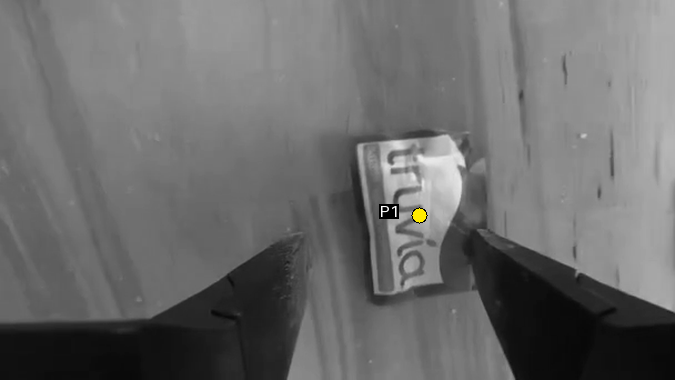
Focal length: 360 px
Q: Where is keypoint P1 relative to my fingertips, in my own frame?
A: You'd move 5 mm right, 12 mm up and 6 mm back.
